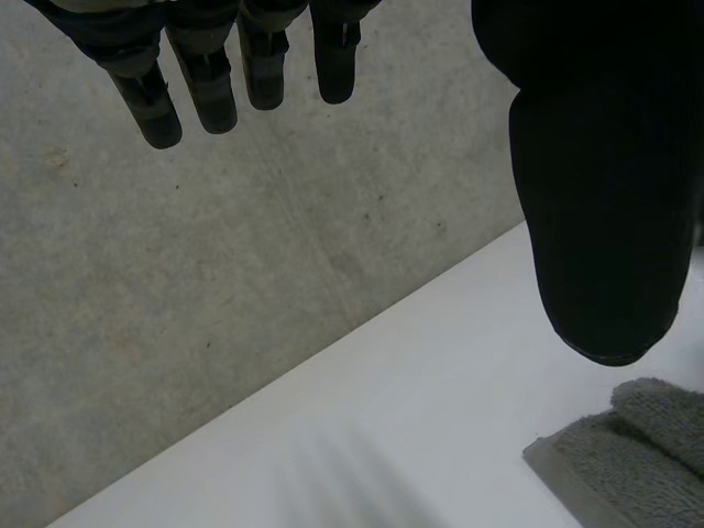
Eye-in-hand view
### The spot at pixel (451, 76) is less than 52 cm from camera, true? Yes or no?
no

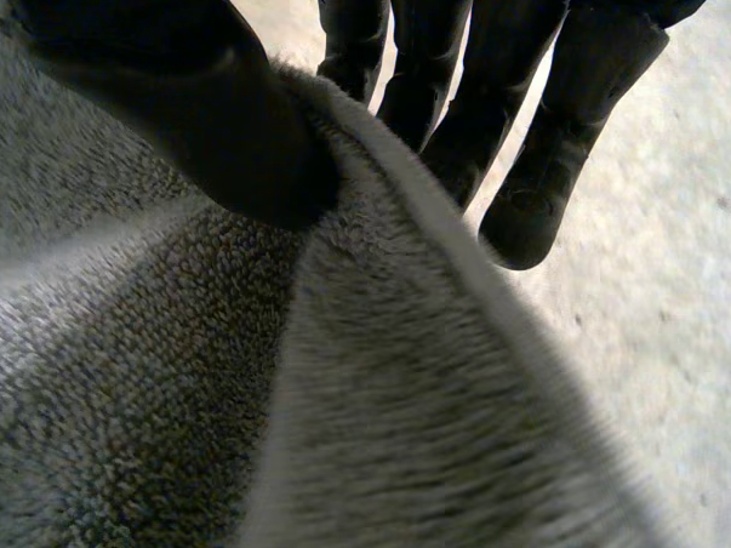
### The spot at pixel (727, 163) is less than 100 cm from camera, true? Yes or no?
yes

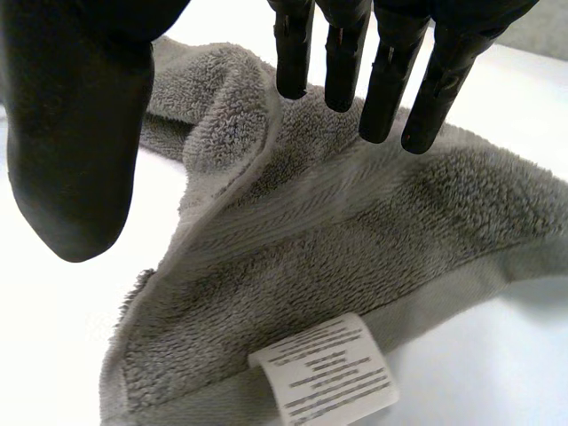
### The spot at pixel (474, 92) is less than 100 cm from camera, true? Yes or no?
yes

